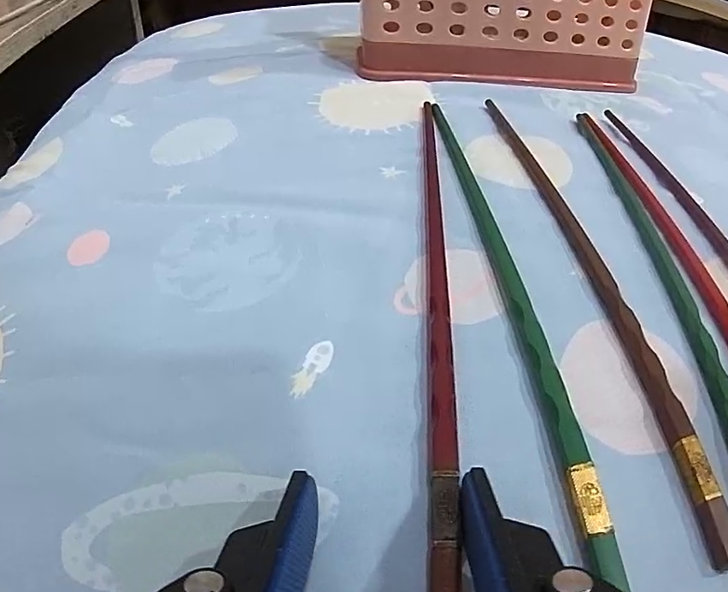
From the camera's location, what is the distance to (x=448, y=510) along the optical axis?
0.118 metres

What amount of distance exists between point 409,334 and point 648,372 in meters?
0.076

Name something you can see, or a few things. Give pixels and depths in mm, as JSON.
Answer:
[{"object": "green chopstick", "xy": [543, 374], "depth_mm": 145}, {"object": "planet-print tablecloth", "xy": [112, 322], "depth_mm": 166}]

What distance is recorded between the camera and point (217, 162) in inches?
9.16

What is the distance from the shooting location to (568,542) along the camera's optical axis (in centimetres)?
11.2

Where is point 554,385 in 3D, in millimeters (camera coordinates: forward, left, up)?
(142, -55, -25)

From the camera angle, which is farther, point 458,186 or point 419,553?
point 458,186

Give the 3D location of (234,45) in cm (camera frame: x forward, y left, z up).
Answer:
(35.3, 9.7, 18.7)

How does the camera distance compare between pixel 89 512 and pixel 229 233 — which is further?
pixel 229 233

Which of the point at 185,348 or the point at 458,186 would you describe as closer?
the point at 185,348

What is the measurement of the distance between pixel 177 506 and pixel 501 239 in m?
0.138

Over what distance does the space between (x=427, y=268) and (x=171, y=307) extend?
88mm

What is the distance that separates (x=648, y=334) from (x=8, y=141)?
55.8 centimetres

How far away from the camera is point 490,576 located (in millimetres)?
79

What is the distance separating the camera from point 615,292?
0.165m

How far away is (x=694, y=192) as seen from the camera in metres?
0.217

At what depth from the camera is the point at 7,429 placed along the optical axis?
13.6 centimetres

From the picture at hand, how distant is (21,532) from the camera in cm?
11.3
